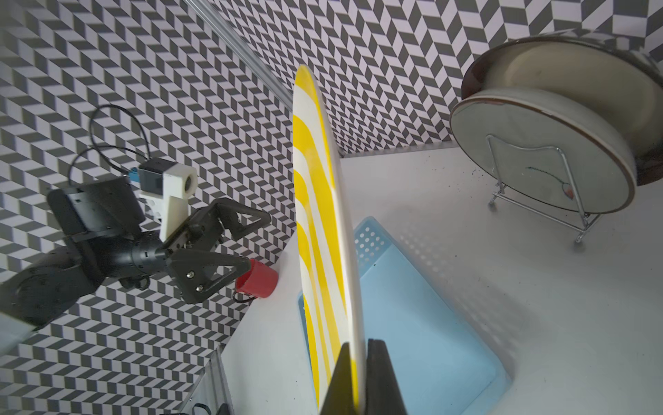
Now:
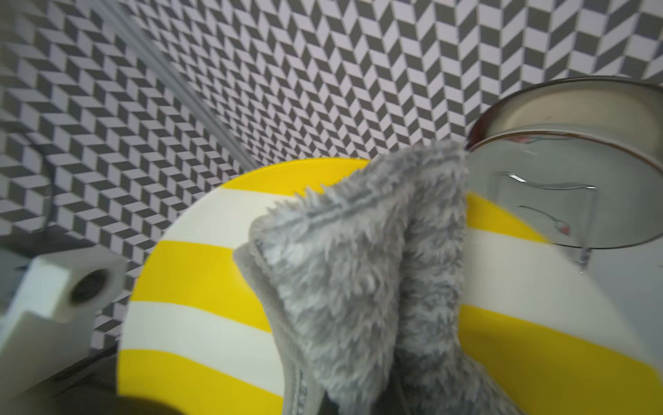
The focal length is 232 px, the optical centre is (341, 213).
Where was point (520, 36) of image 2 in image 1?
out of view
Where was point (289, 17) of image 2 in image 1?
out of view
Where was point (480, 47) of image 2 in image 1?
out of view
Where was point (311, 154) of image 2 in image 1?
[350, 104]
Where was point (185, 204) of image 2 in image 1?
[254, 151]
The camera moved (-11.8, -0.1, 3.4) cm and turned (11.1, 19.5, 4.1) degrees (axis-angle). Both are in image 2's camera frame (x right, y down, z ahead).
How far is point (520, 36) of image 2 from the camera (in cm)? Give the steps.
Same point in image 1: out of view, so can't triangulate
Depth ≈ 26.7 cm
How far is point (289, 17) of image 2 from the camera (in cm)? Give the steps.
Same point in image 1: out of view, so can't triangulate
Depth ≈ 33.7 cm
